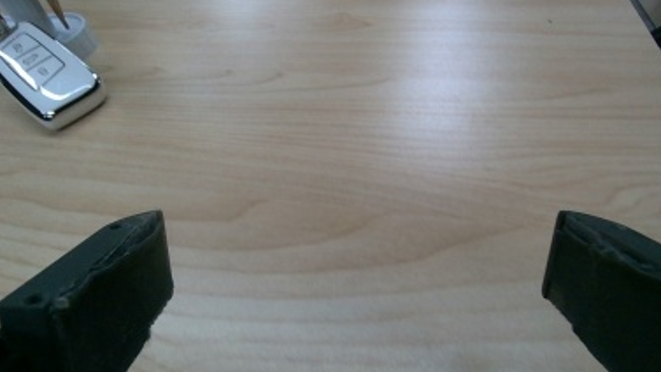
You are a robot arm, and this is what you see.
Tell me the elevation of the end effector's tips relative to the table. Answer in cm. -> 3.8
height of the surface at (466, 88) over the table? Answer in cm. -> 0.0
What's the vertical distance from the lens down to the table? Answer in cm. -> 13.0
